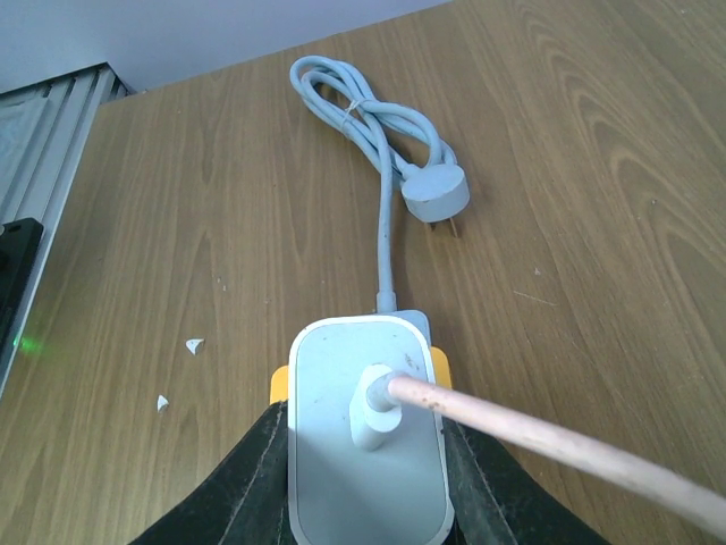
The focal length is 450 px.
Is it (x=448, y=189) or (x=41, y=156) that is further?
(x=41, y=156)

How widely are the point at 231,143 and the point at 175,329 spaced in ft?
0.542

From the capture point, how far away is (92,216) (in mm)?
351

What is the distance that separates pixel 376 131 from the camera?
0.295 m

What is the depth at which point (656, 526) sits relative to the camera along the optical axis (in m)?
0.174

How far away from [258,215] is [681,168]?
0.266 metres

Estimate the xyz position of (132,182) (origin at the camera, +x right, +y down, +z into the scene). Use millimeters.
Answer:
(-192, -76, 363)

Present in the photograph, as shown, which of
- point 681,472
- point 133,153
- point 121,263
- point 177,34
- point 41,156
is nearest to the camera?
point 681,472

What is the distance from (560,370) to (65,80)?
0.567 metres

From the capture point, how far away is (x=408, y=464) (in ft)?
0.259

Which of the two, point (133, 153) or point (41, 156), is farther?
point (41, 156)

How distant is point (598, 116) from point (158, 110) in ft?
1.218

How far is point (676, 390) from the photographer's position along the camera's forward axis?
0.197 m

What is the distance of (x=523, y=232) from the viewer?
25.8 centimetres

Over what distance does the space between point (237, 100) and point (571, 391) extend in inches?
13.72

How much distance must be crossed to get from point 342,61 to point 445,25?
0.101 m

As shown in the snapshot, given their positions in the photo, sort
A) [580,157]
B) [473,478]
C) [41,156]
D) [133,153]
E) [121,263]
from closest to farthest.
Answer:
[473,478]
[580,157]
[121,263]
[133,153]
[41,156]

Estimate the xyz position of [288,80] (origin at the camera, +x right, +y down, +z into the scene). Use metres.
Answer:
(-0.067, -0.172, 0.391)

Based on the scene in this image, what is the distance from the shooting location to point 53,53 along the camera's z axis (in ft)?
1.473

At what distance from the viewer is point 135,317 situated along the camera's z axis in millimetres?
287

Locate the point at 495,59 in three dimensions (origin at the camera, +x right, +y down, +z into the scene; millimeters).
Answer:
(102, -168, 345)

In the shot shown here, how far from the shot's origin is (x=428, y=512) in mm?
76

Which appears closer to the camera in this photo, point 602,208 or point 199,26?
point 602,208
